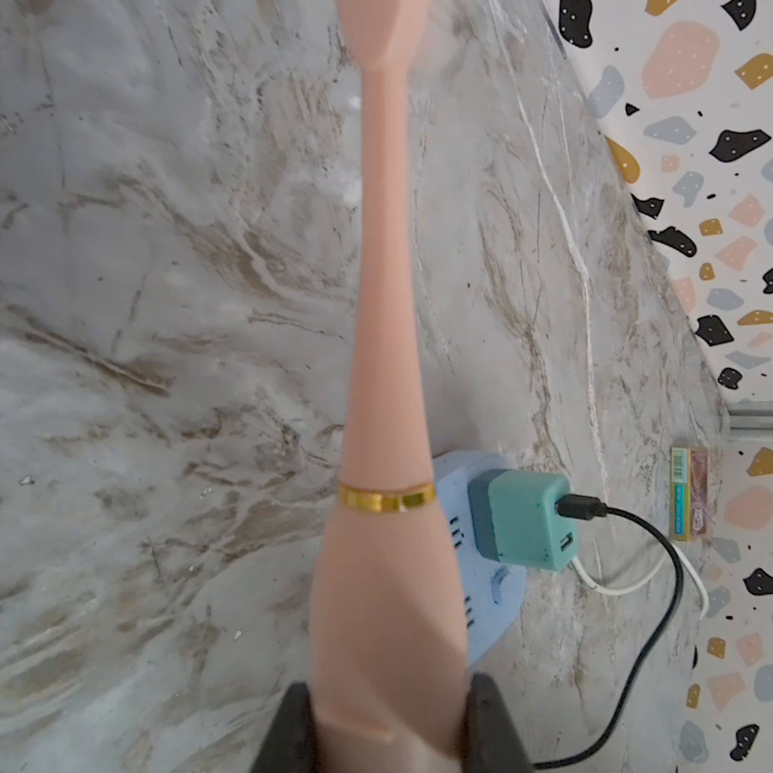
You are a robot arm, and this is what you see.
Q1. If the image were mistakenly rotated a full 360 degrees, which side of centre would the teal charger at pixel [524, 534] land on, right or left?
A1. right

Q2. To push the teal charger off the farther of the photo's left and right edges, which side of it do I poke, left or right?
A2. right

